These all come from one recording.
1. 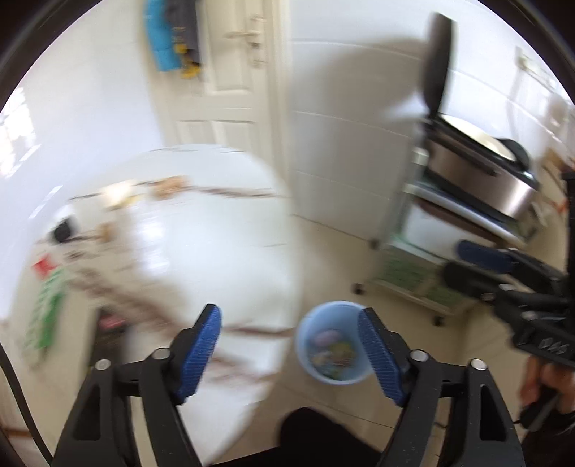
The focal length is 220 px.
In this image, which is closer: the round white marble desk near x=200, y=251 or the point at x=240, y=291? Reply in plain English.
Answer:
the point at x=240, y=291
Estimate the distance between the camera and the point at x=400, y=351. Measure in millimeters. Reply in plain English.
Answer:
It's about 70 millimeters away.
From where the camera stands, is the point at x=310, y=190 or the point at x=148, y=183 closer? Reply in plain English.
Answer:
The point at x=148, y=183 is nearer the lens.
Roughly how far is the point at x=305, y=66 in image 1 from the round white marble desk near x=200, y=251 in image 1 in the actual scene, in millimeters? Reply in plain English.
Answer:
approx 762 millimeters
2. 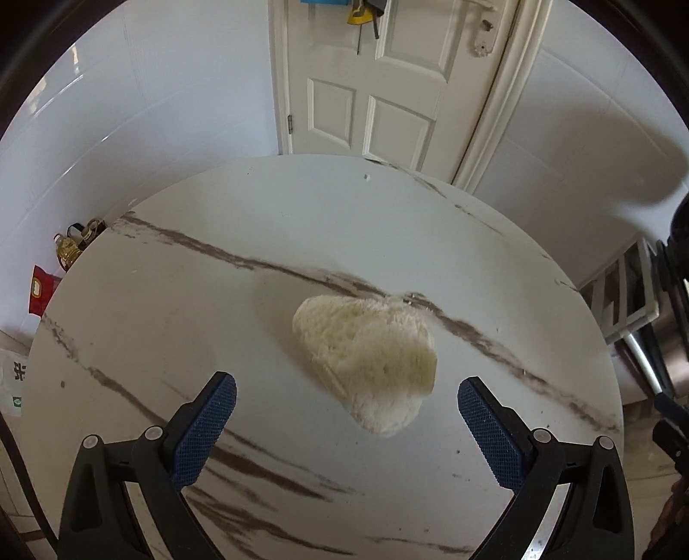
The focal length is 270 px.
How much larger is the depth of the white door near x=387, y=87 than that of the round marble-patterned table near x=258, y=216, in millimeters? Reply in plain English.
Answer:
Approximately 487 millimeters.
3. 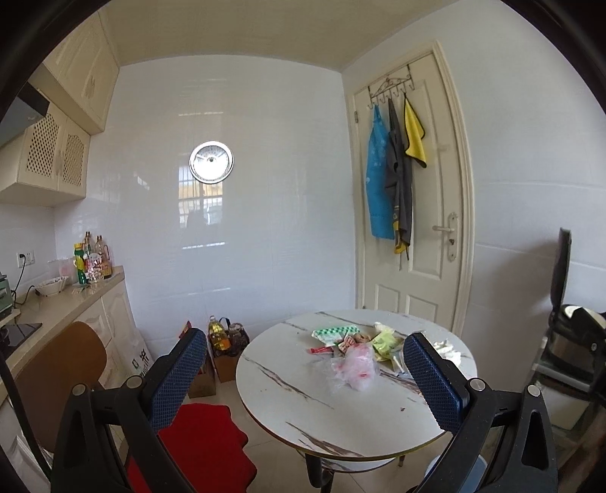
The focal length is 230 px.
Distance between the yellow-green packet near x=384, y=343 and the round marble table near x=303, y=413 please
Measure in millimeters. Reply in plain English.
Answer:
roughly 264 millimeters
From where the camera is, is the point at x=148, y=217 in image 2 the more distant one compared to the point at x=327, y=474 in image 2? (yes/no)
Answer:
Yes
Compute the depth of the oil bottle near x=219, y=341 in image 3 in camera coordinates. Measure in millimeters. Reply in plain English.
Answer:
1434 millimeters.
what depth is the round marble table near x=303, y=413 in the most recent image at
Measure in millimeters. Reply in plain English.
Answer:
It's about 352 millimeters away.
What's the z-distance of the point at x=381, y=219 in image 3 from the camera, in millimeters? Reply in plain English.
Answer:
Approximately 1447 millimeters.
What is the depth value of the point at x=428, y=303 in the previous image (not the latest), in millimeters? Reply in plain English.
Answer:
About 155 millimeters from the camera.
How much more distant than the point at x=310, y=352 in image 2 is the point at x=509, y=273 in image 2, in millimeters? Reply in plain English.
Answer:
The point at x=509, y=273 in image 2 sits 55 millimeters further back.
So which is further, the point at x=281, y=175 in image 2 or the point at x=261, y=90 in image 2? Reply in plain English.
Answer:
Probably the point at x=261, y=90 in image 2.
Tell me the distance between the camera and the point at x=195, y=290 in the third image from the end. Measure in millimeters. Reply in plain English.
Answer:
About 182 millimeters from the camera.
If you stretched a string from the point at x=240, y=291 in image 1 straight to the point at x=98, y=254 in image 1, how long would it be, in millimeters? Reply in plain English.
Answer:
About 211 millimeters.
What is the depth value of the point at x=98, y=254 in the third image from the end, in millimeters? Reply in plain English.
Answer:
Depth: 218 millimeters.
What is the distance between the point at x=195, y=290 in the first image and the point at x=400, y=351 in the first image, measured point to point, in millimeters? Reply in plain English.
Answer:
I get 167 millimeters.
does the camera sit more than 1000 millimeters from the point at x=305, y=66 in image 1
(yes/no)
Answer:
No
